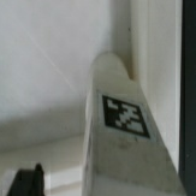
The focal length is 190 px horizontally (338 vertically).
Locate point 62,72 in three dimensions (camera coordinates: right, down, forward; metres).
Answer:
(-0.027, -0.011, 0.142)

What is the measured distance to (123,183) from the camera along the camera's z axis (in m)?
0.061

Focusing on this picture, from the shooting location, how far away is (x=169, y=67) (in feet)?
0.384

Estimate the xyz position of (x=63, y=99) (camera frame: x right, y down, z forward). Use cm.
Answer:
(-2.6, 0.0, 14.6)

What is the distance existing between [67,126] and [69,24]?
4.5 centimetres

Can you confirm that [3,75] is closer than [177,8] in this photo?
No

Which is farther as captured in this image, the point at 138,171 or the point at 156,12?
the point at 156,12

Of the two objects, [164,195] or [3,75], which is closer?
[164,195]

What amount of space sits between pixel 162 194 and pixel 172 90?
6.8cm

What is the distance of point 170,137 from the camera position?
0.128 metres

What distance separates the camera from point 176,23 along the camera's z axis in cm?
11.1

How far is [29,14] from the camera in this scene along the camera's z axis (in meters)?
0.132

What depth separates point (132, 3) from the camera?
0.124m

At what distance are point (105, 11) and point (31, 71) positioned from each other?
0.192 feet

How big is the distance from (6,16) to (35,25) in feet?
0.062

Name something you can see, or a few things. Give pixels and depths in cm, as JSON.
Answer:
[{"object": "leg", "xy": [125, 130], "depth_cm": 8.1}]

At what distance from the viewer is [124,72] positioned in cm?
13.3

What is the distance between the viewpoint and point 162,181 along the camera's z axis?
6.5 centimetres
